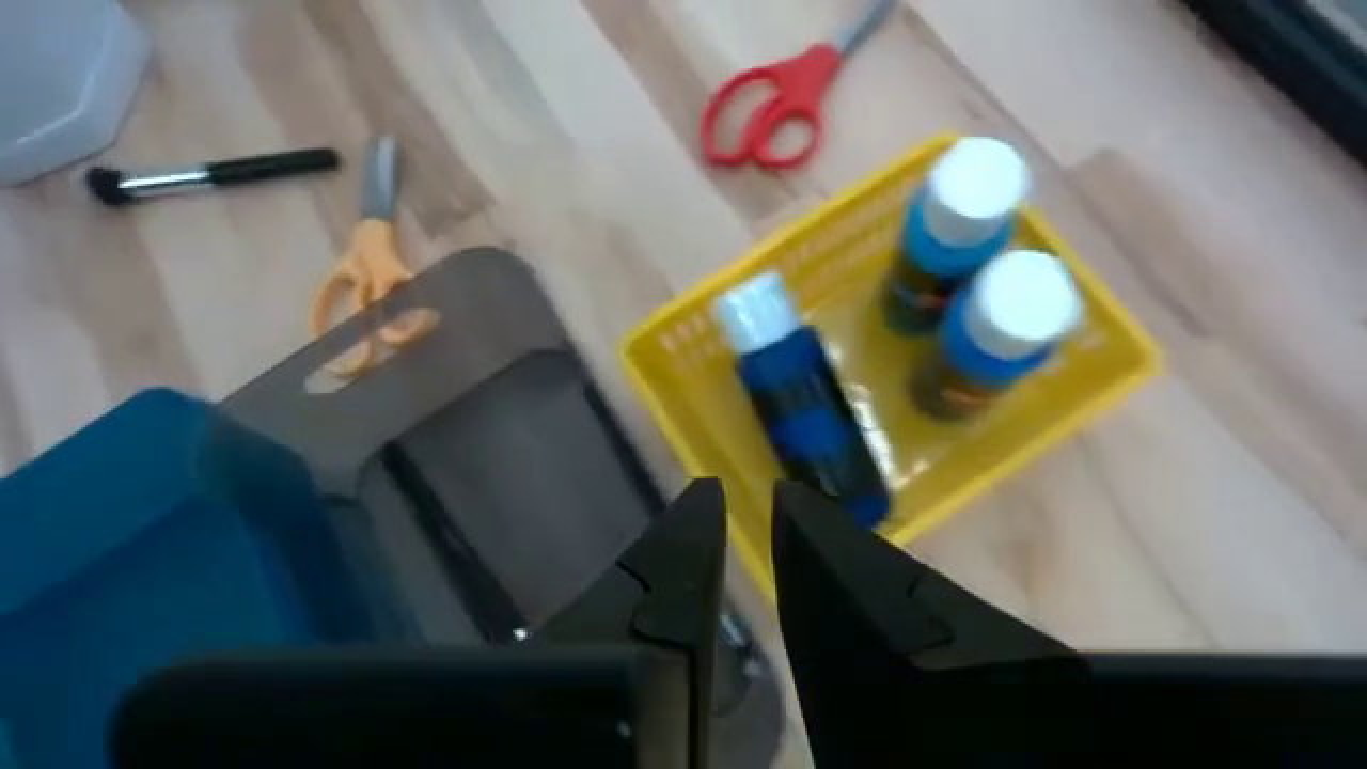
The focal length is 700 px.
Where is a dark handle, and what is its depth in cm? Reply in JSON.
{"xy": [302, 161], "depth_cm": 35.7}
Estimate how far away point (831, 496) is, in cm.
24.8
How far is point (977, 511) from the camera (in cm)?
27.6
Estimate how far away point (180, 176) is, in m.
0.364
